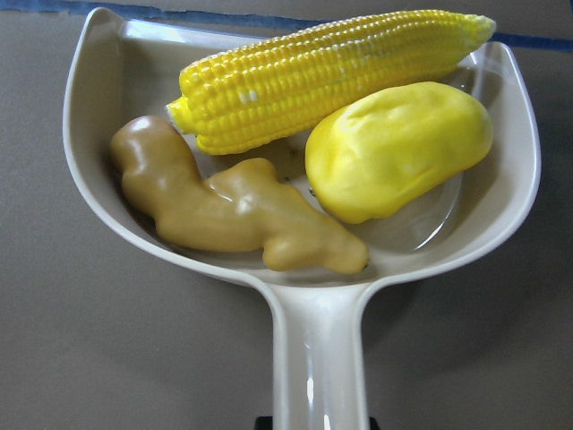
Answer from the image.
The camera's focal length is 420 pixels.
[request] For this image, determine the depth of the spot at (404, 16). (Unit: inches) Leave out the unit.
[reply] 8.2
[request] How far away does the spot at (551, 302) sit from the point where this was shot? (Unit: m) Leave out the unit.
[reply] 0.240
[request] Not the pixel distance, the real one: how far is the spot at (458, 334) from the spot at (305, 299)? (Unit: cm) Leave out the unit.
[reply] 12.5
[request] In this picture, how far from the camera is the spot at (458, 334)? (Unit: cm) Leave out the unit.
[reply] 22.8
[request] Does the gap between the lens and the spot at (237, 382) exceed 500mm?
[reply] no
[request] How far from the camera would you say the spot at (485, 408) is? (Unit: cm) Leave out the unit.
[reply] 22.0
